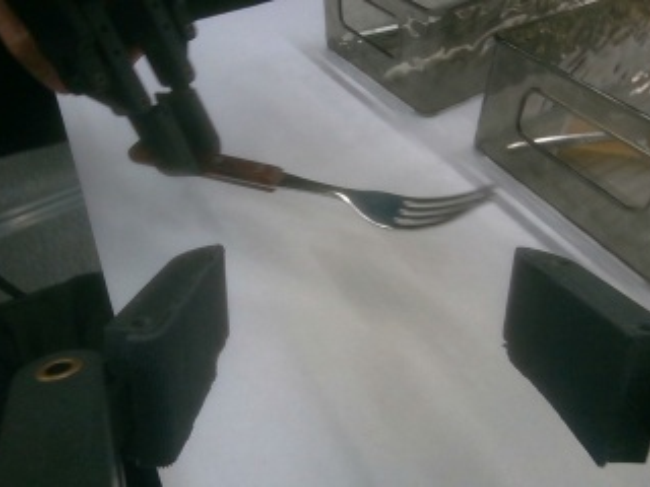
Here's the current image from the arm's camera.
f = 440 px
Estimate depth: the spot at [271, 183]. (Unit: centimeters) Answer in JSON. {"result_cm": 22.8}
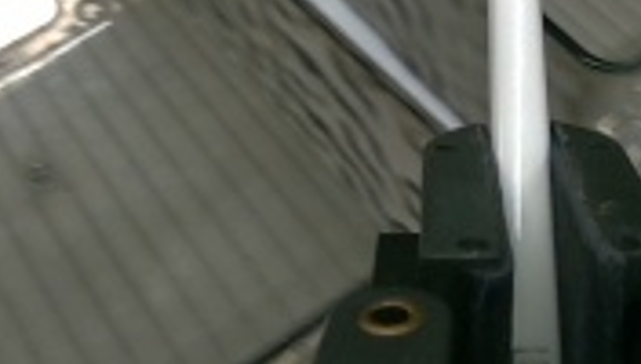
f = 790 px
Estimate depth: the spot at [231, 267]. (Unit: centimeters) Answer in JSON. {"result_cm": 24.3}
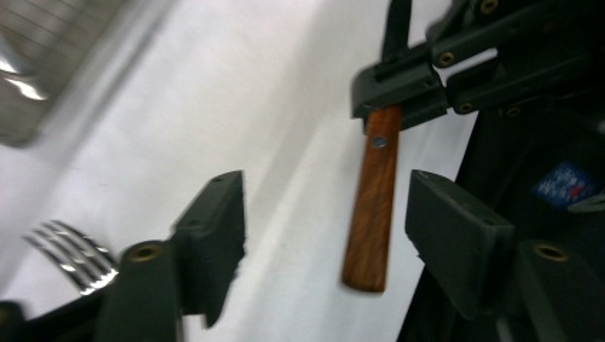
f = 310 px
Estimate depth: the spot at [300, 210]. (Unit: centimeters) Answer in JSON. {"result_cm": 19.4}
